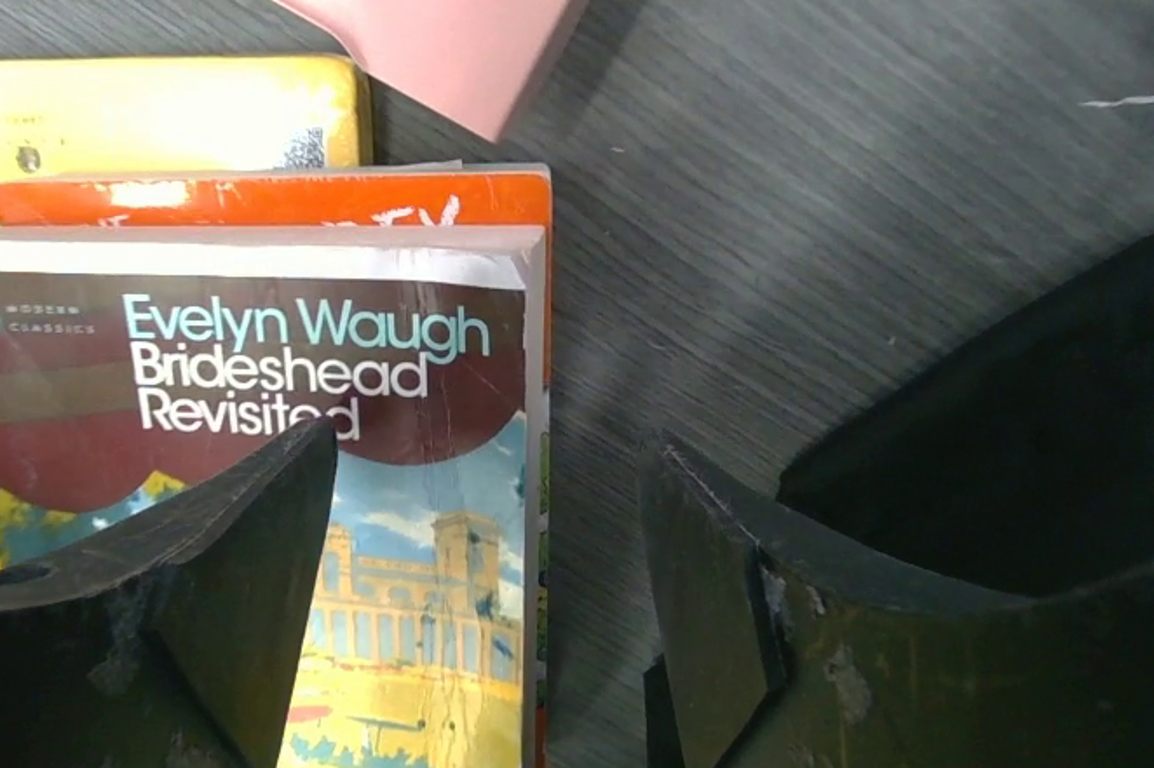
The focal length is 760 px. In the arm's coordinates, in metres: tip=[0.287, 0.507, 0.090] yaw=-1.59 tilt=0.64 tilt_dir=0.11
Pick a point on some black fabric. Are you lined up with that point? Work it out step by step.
Black fabric: pixel (1027, 476)
Where the gripper would land if it went straight down: (482, 437)
Offset right in the image ≈ 0.128 m
Offset up in the image ≈ -0.019 m
Image right, in the arm's axes = (cos(yaw), sin(yaw)) = (cos(-1.59), sin(-1.59)) = (-0.019, -1.000)
Image up, in the arm's axes = (-sin(yaw), cos(yaw)) = (1.000, -0.019)
Move = offset right × image right + offset up × image up = 0.128 × (-0.019, -1.000) + (-0.019) × (1.000, -0.019) = (-0.021, -0.128) m
New position = tip + move = (0.287, 0.507) + (-0.021, -0.128) = (0.266, 0.379) m
Distance to move = √((-0.021)² + (-0.128)²) = 0.130 m
Lined up (within 0.02 m)? 0.130 ≥ 0.02, so no
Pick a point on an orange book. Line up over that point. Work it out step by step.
Orange book: pixel (375, 197)
Where the gripper would land if it went straight down: (482, 437)
Offset right in the image ≈ -0.027 m
Offset up in the image ≈ 0.046 m
Image right, in the arm's axes = (cos(yaw), sin(yaw)) = (cos(-1.59), sin(-1.59)) = (-0.019, -1.000)
Image up, in the arm's axes = (-sin(yaw), cos(yaw)) = (1.000, -0.019)
Move = offset right × image right + offset up × image up = -0.027 × (-0.019, -1.000) + 0.046 × (1.000, -0.019) = (0.047, 0.026) m
New position = tip + move = (0.287, 0.507) + (0.047, 0.026) = (0.334, 0.533) m
Distance to move = √(0.047² + 0.026²) = 0.054 m
Already lined up (within 0.02 m)? 0.054 ≥ 0.02, so no
